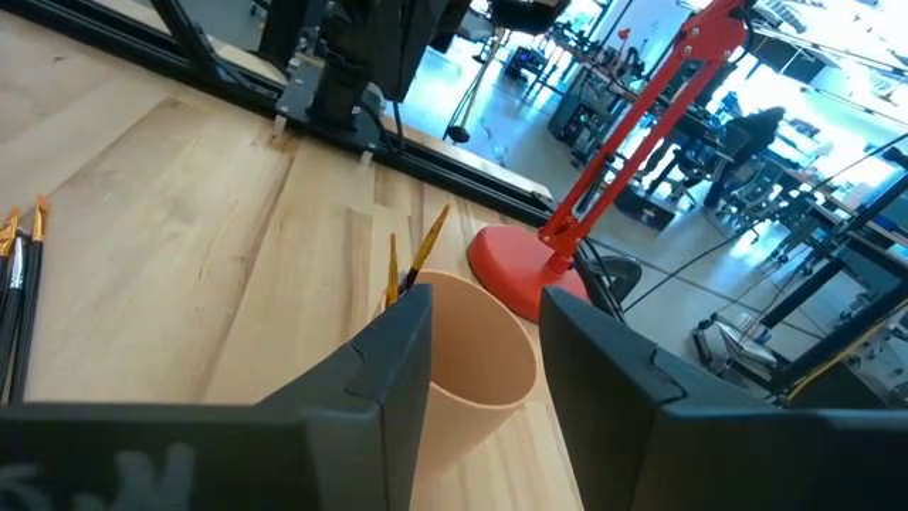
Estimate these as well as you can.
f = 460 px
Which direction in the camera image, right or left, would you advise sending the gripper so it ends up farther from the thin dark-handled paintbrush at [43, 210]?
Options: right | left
right
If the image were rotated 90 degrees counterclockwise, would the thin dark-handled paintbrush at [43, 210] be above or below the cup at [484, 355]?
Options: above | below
below
